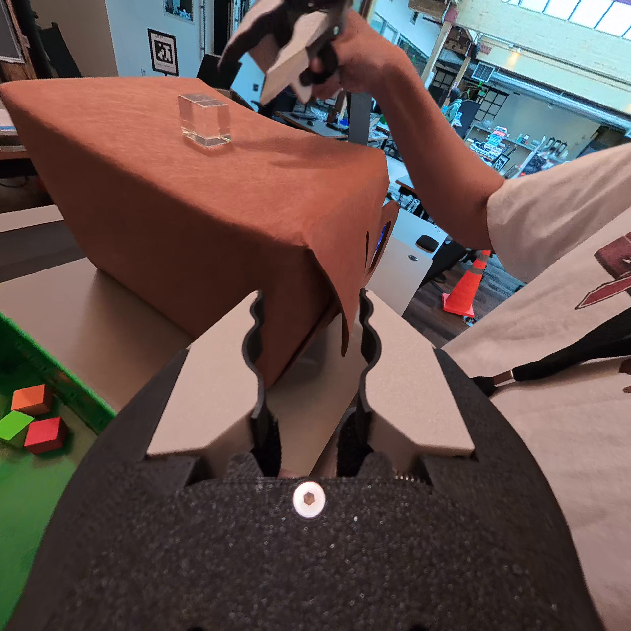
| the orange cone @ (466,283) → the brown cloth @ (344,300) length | 2640 millimeters |
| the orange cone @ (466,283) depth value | 2504 millimeters |
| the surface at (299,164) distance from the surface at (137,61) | 5545 millimeters |
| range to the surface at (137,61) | 3804 millimeters |
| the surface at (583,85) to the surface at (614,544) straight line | 7828 millimeters |
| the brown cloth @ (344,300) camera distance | 281 millimeters |
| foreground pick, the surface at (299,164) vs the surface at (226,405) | the surface at (226,405) |
